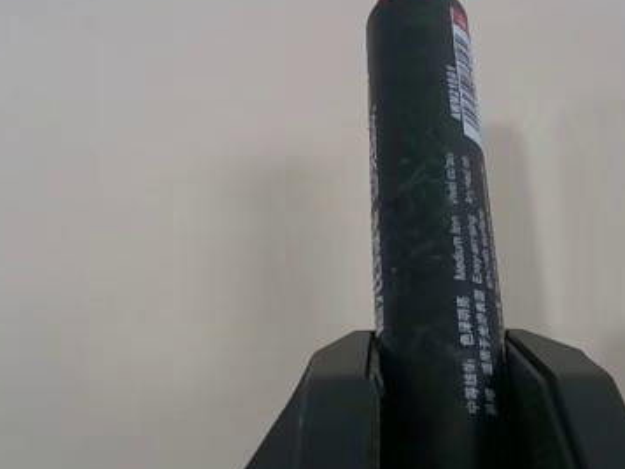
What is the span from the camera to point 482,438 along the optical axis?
79 millimetres

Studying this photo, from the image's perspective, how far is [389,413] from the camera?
8.4 centimetres

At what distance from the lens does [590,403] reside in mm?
67

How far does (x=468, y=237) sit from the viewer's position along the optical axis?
0.096 m

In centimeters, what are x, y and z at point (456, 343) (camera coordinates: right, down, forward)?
(1.8, 1.4, 8.6)

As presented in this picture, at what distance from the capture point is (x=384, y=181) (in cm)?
10.4

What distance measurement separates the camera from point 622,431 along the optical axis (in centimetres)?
6.4

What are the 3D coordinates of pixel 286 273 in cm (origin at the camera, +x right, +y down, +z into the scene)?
(-0.5, 0.8, 14.0)

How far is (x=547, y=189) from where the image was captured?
5.60 inches

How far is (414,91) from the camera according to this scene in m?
0.110

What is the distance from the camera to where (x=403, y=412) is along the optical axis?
0.272 ft

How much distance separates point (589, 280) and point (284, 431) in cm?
8.3

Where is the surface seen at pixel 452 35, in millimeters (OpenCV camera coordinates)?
(24, -33, 117)

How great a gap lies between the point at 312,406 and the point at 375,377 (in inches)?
0.49

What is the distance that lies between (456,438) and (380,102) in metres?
0.056
